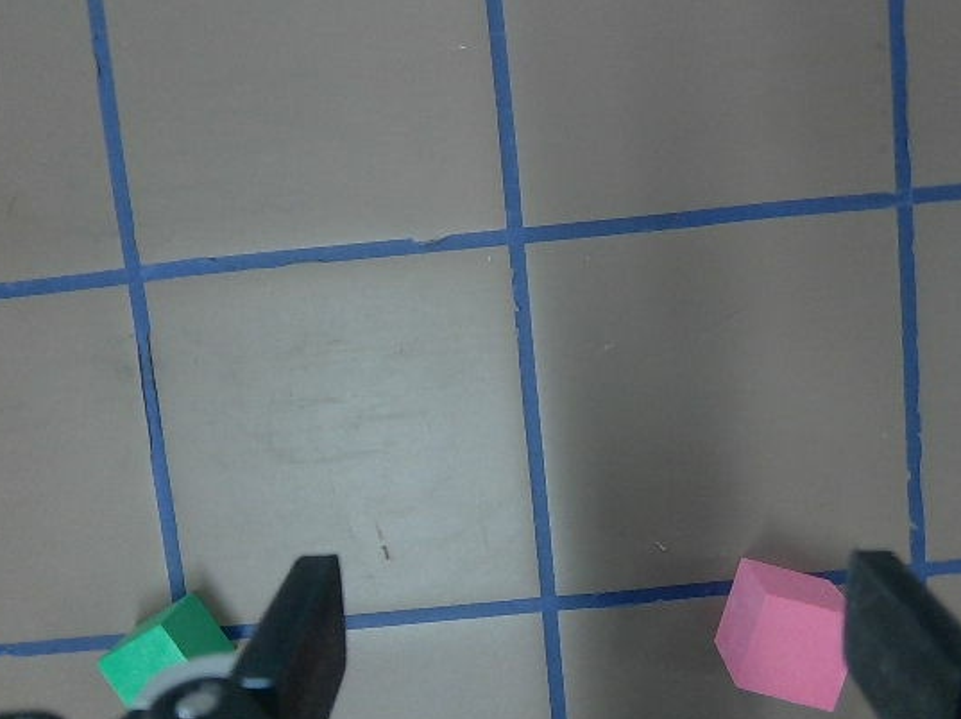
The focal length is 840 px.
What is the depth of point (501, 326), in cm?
51.6
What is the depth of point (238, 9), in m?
0.496
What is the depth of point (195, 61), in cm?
49.9
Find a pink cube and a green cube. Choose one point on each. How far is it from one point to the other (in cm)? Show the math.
Pink cube: pixel (782, 634), depth ≈ 46.9 cm
Green cube: pixel (161, 648), depth ≈ 49.4 cm
Offset in the image plane ≈ 36.0 cm
Depth offset = 49.4 − 46.9 = 2.5 cm
Straight-line distance = √(offset in the image plane² + depth offset²) = √(36.0² + 2.5²) = 36.1 cm
